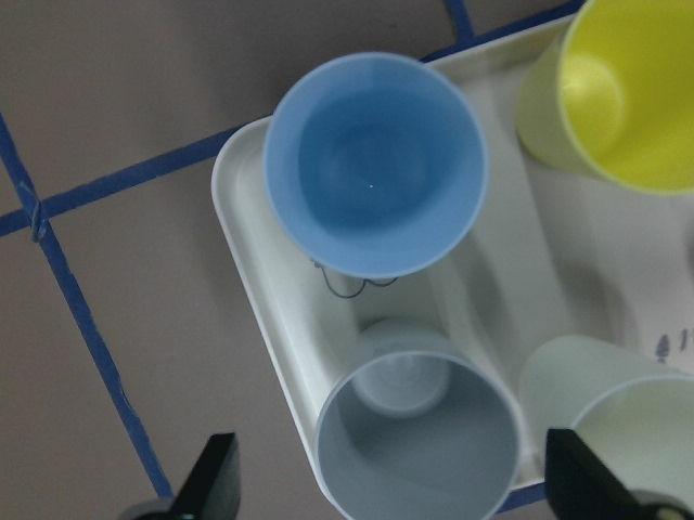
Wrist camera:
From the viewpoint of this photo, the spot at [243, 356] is 26.0 cm away.
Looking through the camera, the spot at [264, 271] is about 25.2 cm away.
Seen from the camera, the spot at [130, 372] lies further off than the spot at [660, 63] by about 6.5 cm.
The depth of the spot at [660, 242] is 24.1 cm.
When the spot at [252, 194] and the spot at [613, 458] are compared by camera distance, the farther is the spot at [252, 194].
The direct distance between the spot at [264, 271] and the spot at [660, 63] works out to 19.4 cm.
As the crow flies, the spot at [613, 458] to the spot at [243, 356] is 17.2 cm.
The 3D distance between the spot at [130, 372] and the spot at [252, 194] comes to 11.4 cm.
